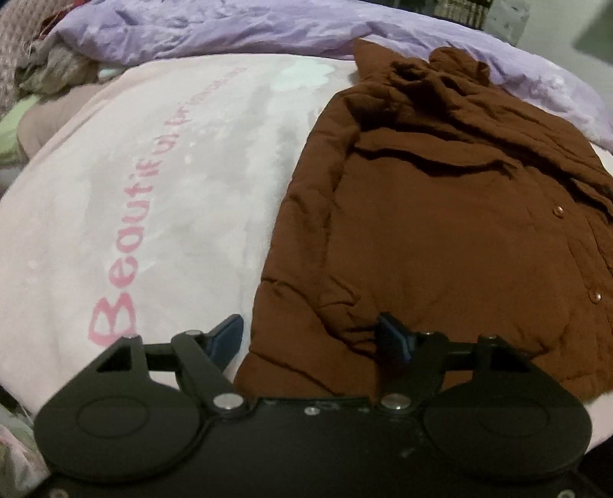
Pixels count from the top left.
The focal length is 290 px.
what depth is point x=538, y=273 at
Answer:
about 0.164 m
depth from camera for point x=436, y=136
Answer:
about 0.263 m
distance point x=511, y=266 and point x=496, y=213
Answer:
about 0.055 m
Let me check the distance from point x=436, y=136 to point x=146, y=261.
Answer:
about 0.284 m
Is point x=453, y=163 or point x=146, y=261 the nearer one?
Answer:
point x=146, y=261
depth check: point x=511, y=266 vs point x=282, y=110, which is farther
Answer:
point x=282, y=110
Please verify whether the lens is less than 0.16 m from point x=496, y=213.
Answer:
no
